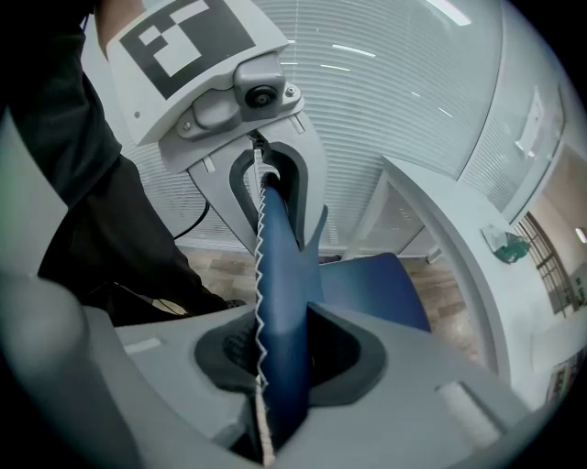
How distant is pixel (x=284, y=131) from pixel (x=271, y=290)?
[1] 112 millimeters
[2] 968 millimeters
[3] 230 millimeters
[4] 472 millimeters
[1]
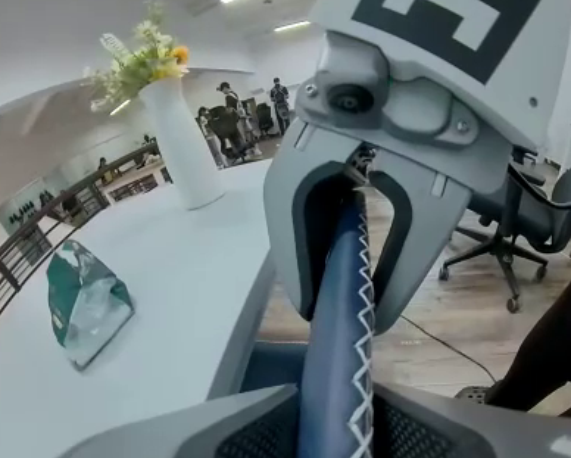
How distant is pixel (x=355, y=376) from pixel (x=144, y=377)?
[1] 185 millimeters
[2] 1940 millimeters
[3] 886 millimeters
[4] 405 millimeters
[1]
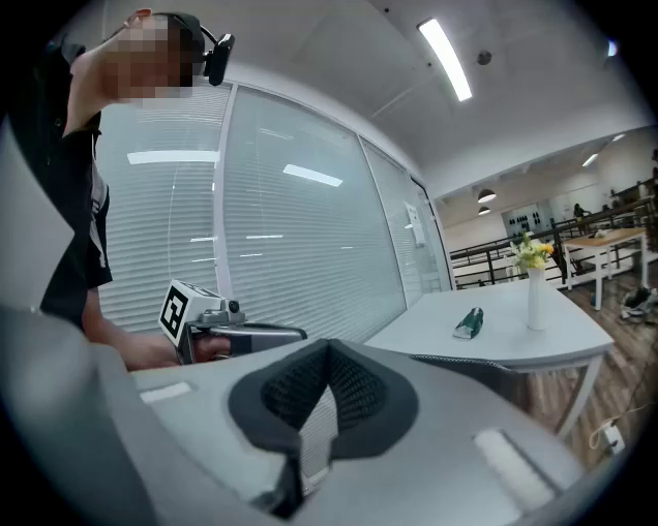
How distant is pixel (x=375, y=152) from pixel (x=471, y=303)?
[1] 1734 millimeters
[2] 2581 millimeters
[1]
